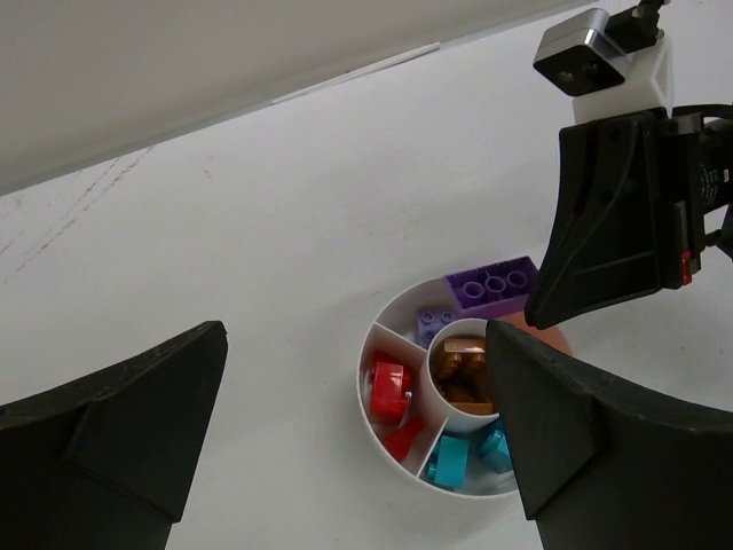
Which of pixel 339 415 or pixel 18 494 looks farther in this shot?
pixel 339 415

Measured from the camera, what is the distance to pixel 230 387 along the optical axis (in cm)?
38.2

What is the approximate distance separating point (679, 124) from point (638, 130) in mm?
19

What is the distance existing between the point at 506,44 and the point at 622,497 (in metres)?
0.631

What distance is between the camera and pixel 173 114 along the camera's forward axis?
1.673ft

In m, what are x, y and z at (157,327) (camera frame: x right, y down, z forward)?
(-0.193, 0.041, 0.405)

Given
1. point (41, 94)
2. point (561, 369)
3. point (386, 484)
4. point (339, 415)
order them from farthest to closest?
1. point (41, 94)
2. point (339, 415)
3. point (386, 484)
4. point (561, 369)

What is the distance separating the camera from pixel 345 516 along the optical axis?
1.115 feet

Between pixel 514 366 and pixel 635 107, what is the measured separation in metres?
0.210

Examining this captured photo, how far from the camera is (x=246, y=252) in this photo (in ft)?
1.442

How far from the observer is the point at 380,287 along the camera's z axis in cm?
42.5

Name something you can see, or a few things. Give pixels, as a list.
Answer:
- white dish (384, 441)

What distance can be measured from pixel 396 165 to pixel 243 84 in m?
0.208

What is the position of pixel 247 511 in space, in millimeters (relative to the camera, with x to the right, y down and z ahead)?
(-93, 176, 341)

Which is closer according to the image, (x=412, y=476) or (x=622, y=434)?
(x=622, y=434)

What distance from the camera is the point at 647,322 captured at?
16.21 inches

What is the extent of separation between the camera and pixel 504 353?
13.1cm

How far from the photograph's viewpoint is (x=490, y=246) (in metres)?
0.445
